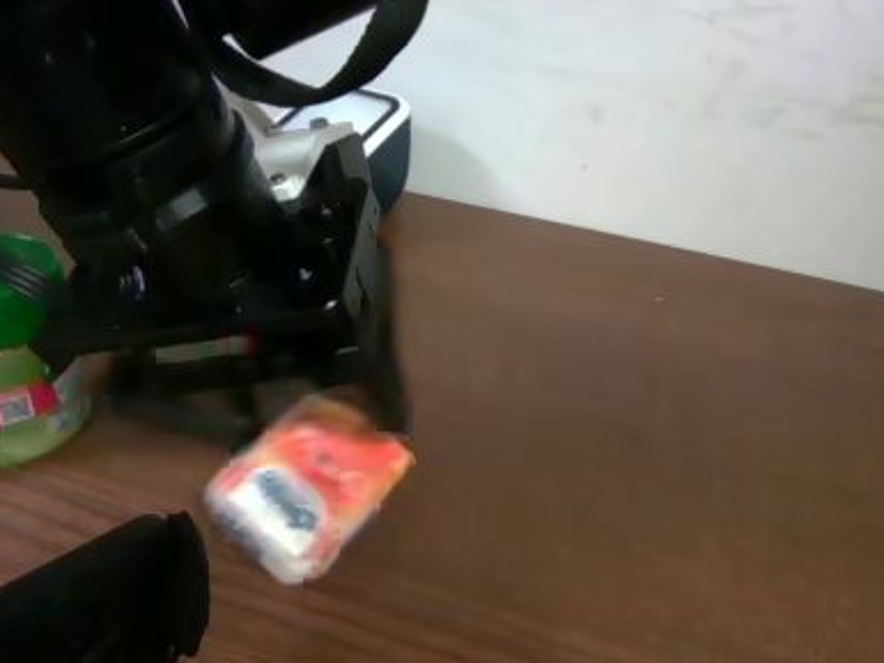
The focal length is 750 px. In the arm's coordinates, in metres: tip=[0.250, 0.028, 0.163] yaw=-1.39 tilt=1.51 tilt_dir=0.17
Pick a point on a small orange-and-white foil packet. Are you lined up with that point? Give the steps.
Small orange-and-white foil packet: at (304, 482)
Where the gripper would land if lowered vertically: below the image
Gap right in the image ≈ -0.085 m
Gap up in the image ≈ 0.164 m
Image right, in the arm's axes = (cos(yaw), sin(yaw)) = (cos(-1.39), sin(-1.39)) = (0.180, -0.984)
Image up, in the arm's axes = (-sin(yaw), cos(yaw)) = (0.984, 0.180)
Move = gap right × image right + gap up × image up = -0.085 × (0.180, -0.984) + 0.164 × (0.984, 0.180) = (0.146, 0.113) m
Goal = tip + move = (0.250, 0.028) + (0.146, 0.113) = (0.396, 0.141) m
Length of the move = √(0.146² + 0.113²) = 0.185 m
Lined up (within 0.02 m)? 0.185 ≥ 0.02, so no
